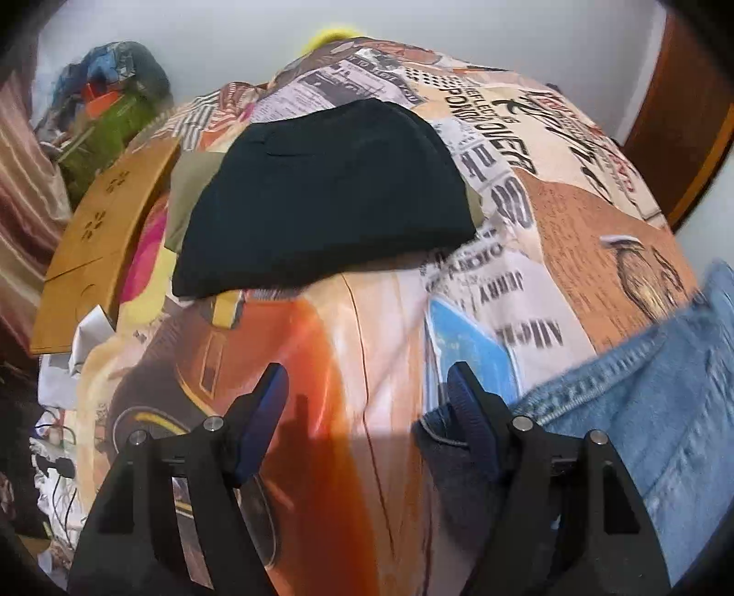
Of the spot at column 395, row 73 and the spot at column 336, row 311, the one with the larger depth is the spot at column 395, row 73.
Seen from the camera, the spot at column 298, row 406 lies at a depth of 15 cm.
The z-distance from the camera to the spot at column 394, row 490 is 11 cm.
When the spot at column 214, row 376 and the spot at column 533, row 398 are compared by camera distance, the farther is the spot at column 214, row 376.
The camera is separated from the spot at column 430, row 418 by 12 cm.
